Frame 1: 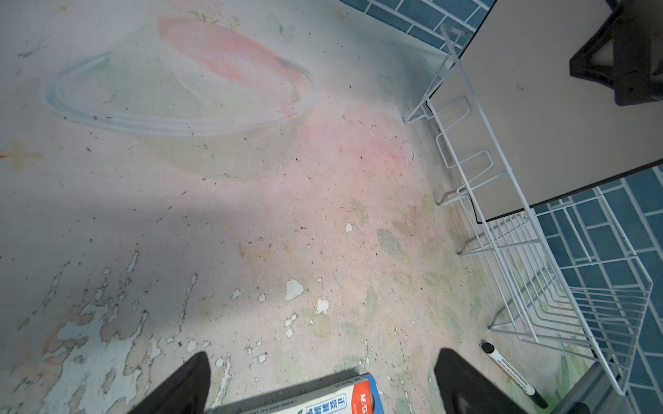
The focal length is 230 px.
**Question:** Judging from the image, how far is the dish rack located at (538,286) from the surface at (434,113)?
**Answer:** 38.1 cm or so.

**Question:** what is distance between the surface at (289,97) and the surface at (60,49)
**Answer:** Roughly 21.0 cm in a straight line.

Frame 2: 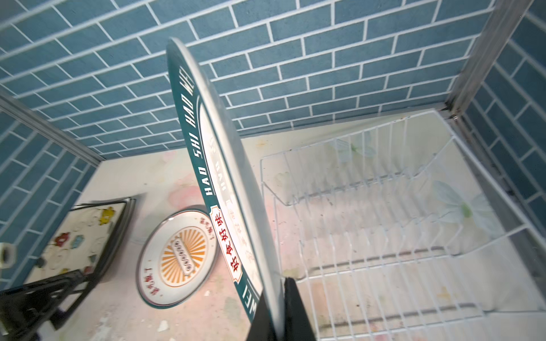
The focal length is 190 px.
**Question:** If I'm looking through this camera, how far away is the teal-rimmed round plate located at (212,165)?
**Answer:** Around 16.1 cm.

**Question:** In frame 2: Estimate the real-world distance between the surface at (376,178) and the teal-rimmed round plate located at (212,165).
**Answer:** I get 38.3 cm.

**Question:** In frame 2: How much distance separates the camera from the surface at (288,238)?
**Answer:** I'd say 41.2 cm.

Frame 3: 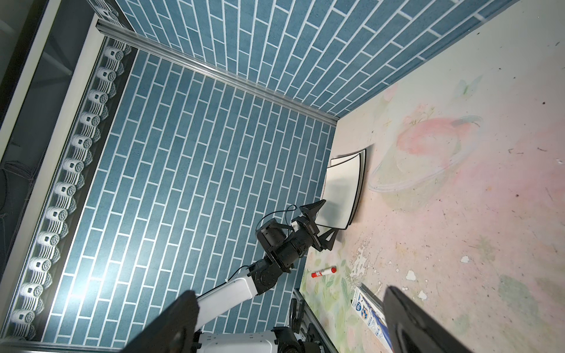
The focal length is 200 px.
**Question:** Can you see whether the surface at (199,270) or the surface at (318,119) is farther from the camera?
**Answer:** I think the surface at (318,119).

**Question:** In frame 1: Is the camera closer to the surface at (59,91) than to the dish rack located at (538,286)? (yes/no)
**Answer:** Yes.

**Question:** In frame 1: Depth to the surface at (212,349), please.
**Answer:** Depth: 19.1 cm.

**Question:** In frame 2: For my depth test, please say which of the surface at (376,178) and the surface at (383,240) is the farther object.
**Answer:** The surface at (376,178).

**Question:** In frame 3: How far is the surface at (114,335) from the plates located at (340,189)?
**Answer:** 93.0 cm or so.

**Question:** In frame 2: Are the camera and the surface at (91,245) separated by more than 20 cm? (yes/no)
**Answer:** Yes.

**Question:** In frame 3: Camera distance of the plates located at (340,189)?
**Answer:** 68.2 cm or so.

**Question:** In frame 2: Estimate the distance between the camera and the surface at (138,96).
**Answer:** It's 54.0 cm away.

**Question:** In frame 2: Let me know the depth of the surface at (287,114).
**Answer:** Estimated at 56.7 cm.

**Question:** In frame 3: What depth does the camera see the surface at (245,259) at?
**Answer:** I'd estimate 82.3 cm.

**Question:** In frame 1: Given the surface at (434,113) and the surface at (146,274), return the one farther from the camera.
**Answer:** The surface at (434,113) is further away.

